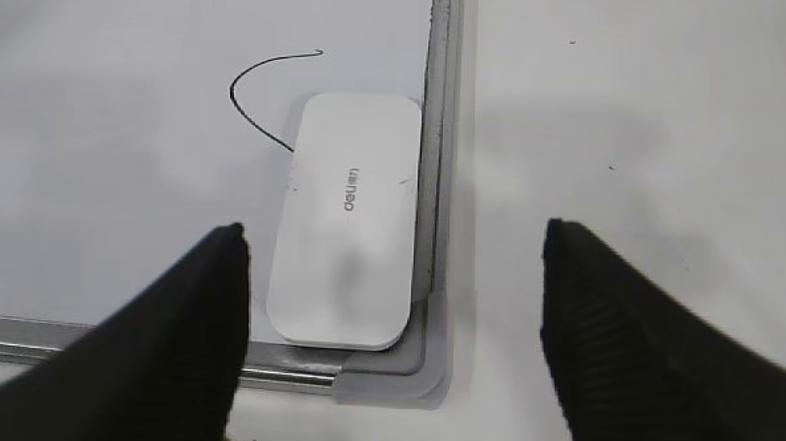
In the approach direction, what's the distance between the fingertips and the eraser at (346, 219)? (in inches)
5.9 in.
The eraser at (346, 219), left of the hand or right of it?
Left.
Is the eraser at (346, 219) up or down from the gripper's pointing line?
Down.
